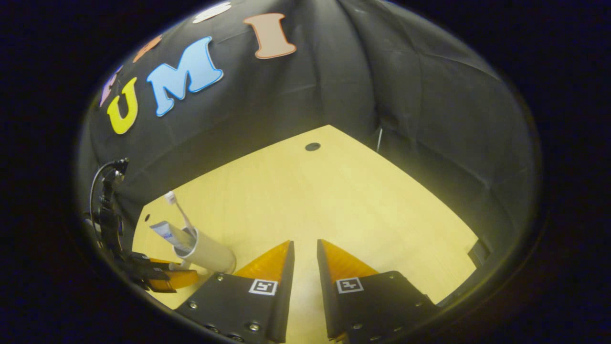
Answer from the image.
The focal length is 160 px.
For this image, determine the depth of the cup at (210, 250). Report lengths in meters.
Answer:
Approx. 0.192 m
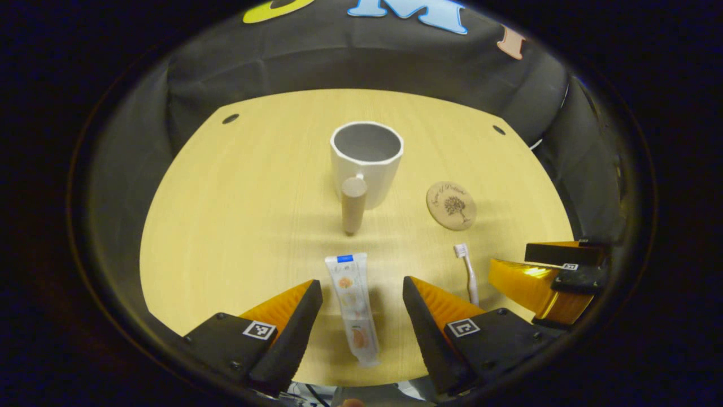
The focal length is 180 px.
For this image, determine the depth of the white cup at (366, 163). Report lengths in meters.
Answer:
Approx. 0.180 m
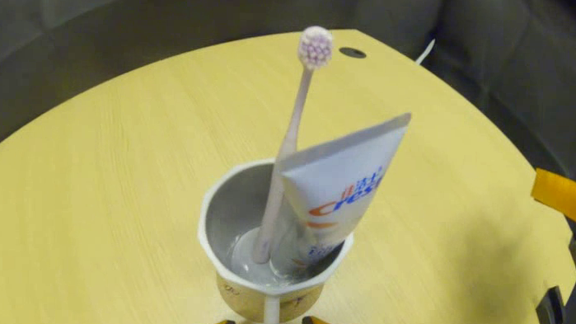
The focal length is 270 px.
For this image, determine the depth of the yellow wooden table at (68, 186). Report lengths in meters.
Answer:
Approx. 0.268 m
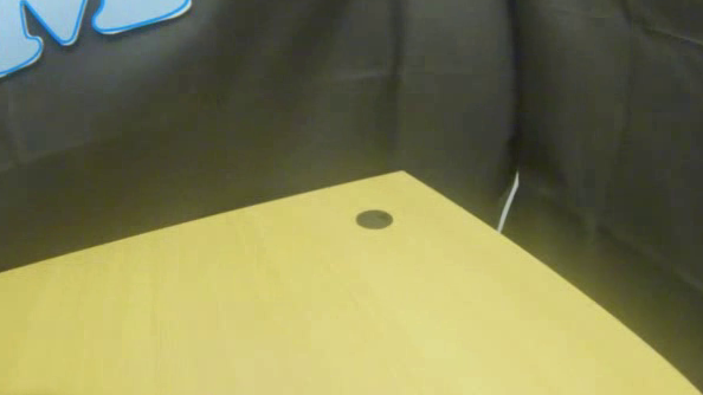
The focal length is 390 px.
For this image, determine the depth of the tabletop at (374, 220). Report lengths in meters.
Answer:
Approx. 0.567 m
